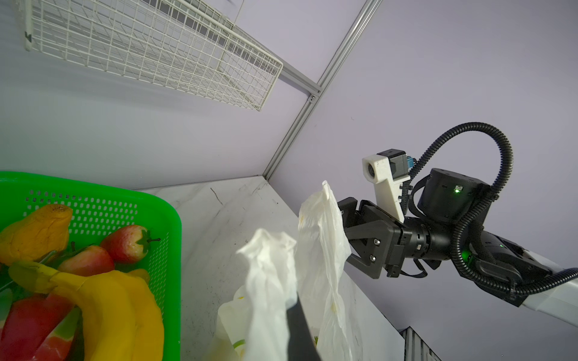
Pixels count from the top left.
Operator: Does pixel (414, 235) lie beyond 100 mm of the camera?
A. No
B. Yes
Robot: B
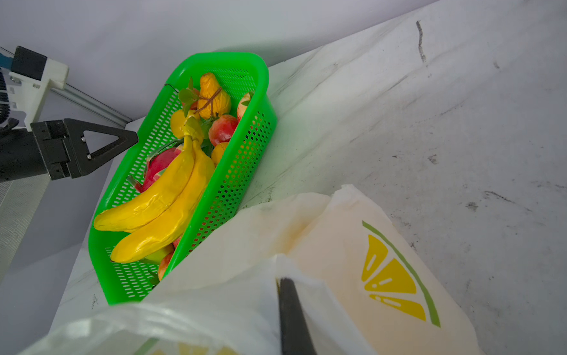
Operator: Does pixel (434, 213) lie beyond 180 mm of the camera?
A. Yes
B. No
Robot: A
